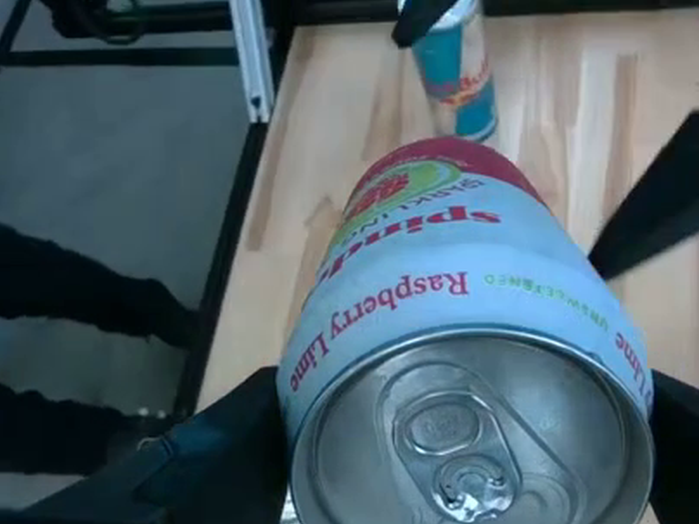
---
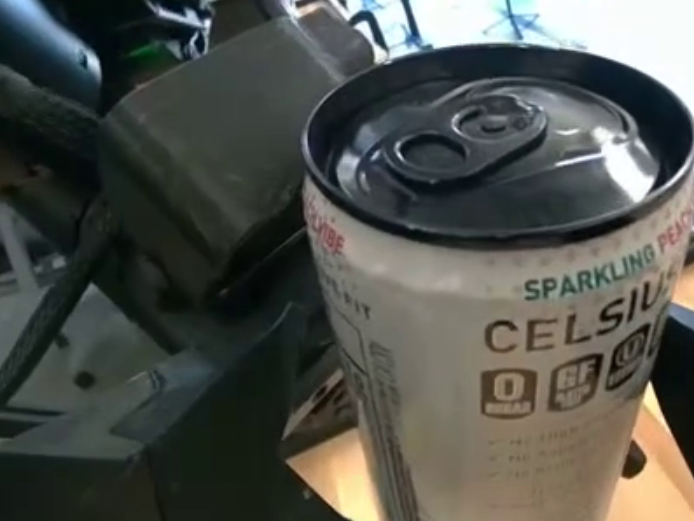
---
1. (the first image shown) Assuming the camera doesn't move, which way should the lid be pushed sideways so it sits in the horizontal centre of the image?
left
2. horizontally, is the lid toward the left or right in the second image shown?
right
